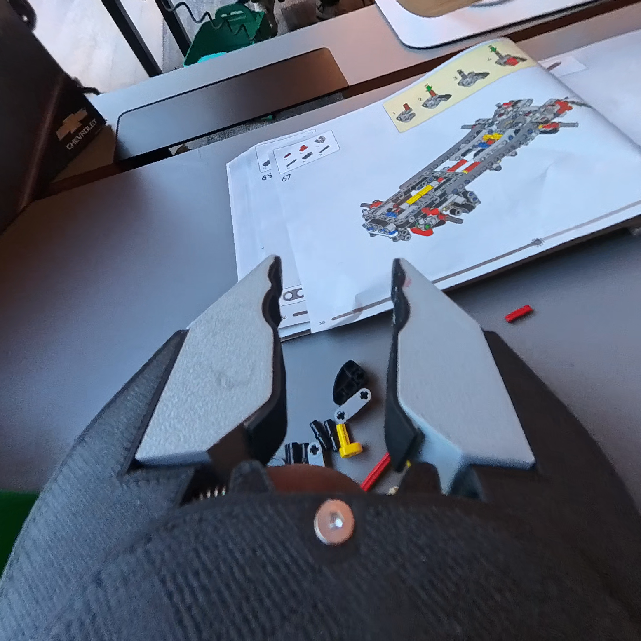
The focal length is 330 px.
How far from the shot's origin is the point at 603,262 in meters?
0.188

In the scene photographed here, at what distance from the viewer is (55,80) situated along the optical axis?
1.048 ft

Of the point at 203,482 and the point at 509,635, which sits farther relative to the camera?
the point at 203,482

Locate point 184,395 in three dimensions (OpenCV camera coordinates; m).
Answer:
(-0.030, 0.016, 0.078)

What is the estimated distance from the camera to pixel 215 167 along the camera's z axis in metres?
0.302

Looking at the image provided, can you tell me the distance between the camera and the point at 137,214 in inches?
11.66

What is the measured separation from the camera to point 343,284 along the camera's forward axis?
8.21 inches

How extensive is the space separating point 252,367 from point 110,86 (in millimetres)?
2578

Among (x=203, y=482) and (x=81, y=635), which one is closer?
(x=81, y=635)

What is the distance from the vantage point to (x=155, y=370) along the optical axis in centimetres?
8.4

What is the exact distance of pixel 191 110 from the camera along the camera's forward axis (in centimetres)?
35.4

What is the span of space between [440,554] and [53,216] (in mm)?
402

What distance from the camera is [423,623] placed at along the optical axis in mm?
44

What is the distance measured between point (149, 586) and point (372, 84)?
38.6 cm

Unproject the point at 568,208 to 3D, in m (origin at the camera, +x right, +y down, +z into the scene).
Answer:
(0.146, -0.067, 0.182)

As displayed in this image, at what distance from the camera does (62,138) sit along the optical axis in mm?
340

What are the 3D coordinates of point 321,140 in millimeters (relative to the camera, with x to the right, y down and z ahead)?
(2, -158, 276)

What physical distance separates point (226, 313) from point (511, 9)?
45.4 cm

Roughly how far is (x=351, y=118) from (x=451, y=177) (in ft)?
0.379
